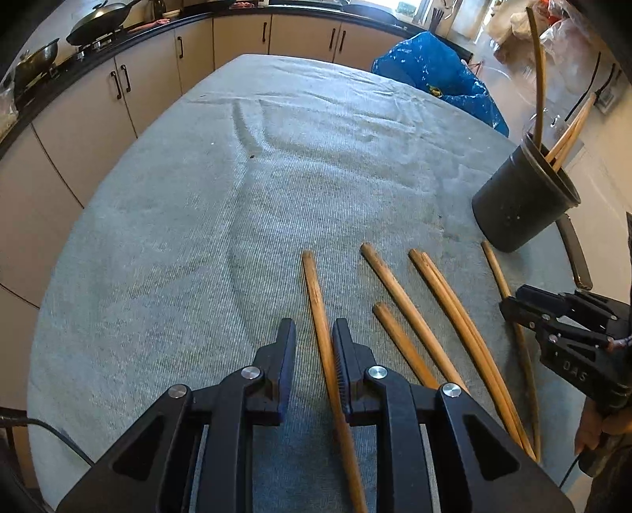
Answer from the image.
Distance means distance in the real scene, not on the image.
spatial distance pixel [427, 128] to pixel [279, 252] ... 27.6 centimetres
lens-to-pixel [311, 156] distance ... 19.4 centimetres
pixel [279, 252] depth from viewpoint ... 14.8 centimetres
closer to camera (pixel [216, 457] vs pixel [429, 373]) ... pixel [216, 457]
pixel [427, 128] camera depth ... 26.8 centimetres
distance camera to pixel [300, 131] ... 21.0 centimetres
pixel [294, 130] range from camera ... 21.0 centimetres
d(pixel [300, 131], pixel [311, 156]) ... 4.1 centimetres
